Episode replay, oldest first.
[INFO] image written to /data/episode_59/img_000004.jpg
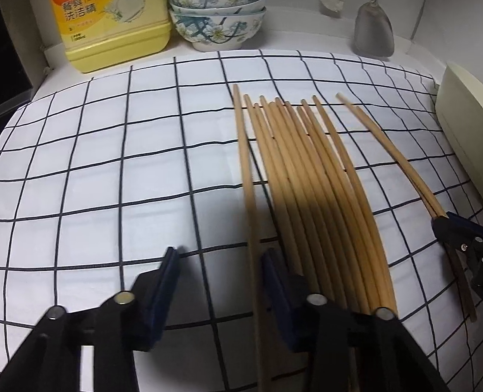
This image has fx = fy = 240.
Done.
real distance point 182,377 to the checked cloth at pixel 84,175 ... 0.148 m
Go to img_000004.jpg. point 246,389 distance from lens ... 0.089 m
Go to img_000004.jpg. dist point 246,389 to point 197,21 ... 0.307 m
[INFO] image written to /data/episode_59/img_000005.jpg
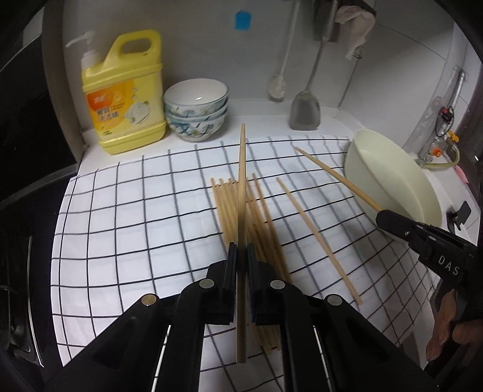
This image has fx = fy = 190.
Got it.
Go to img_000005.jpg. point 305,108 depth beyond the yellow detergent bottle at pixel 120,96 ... 0.164 m
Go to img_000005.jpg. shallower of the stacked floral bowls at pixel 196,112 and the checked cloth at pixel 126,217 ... The checked cloth
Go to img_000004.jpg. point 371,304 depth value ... 0.114 m
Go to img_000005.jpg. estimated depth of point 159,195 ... 0.253 m
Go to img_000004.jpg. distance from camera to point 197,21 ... 0.201 m
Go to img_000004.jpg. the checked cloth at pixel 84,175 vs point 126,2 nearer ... The checked cloth at pixel 84,175
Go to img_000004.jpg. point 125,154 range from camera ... 0.159 m
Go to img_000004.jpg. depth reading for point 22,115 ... 0.169 m
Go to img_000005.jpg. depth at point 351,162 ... 0.302 m
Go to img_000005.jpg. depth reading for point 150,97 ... 0.245 m
